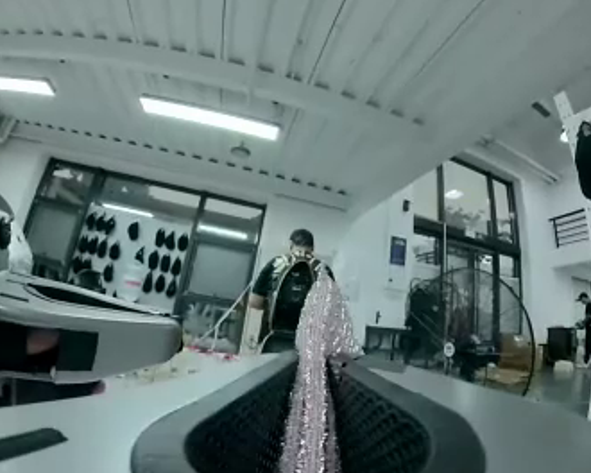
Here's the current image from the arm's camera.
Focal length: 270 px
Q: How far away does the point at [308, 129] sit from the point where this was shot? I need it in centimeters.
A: Close to 263.7 cm.
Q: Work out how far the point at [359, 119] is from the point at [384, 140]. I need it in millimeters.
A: Just about 637 mm.
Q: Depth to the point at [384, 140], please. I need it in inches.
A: Around 101.2 in.
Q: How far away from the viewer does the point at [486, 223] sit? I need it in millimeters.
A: Approximately 5102 mm.
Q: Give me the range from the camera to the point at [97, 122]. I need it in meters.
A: 2.935 m or so.
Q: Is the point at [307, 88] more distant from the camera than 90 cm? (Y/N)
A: Y
